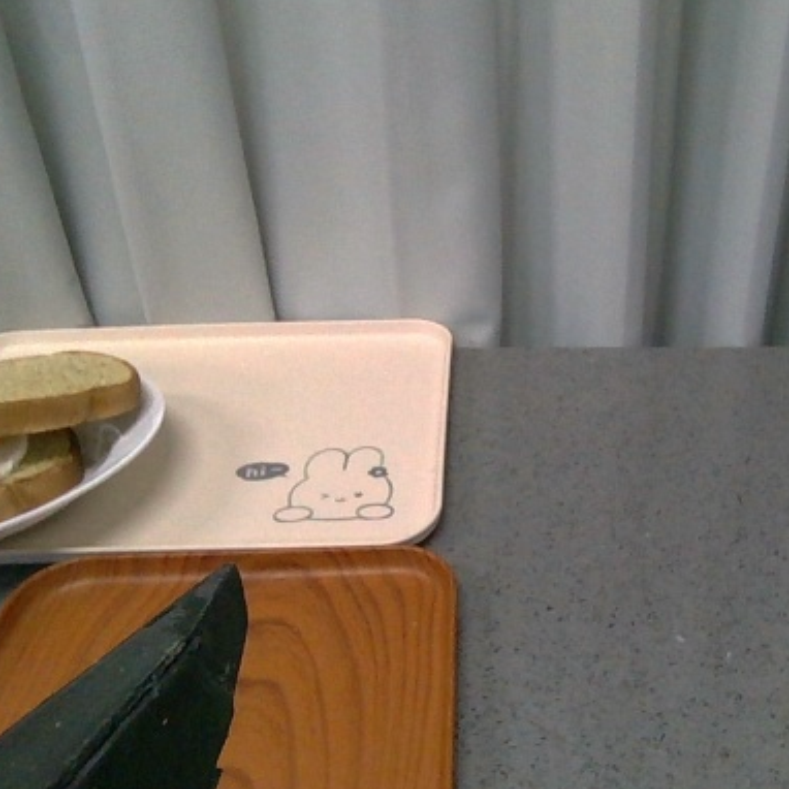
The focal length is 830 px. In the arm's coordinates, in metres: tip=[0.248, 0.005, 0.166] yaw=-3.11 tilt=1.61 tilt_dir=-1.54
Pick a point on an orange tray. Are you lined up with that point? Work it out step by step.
Orange tray: pixel (337, 761)
Where the gripper would land, going straight down: below the image
Offset right in the image: about -0.083 m
Offset up in the image: about 0.147 m
Image right, in the arm's axes = (cos(yaw), sin(yaw)) = (cos(-3.11), sin(-3.11)) = (-1.000, -0.032)
Image up, in the arm's axes = (-sin(yaw), cos(yaw)) = (0.032, -1.000)
Move = offset right * image right + offset up * image up = -0.083 * (-1.000, -0.032) + 0.147 * (0.032, -1.000) = (0.088, -0.144) m
Goal = tip + move = (0.248, 0.005) + (0.088, -0.144) = (0.336, -0.139) m
Length of the move = sqrt(0.088^2 + (-0.144)^2) = 0.169 m
Lined up (within 0.02 m)? 0.169 >= 0.02, so no
